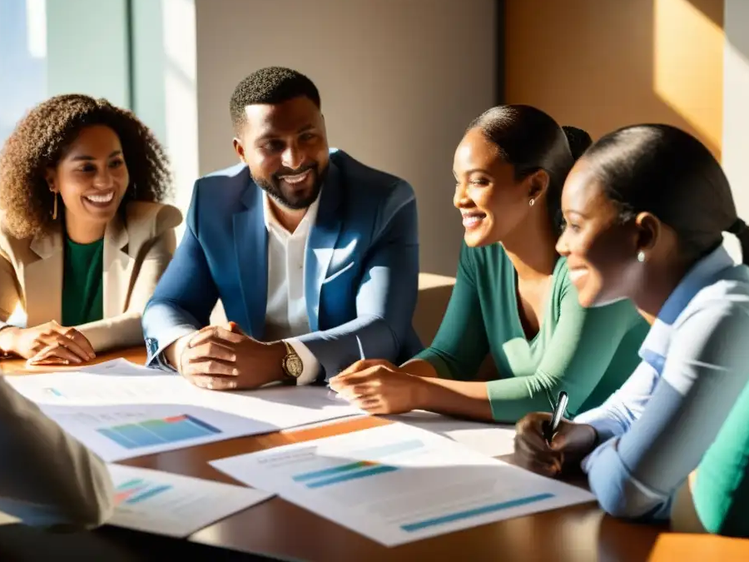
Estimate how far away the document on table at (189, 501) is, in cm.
109.8
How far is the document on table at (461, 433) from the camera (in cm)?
138.5
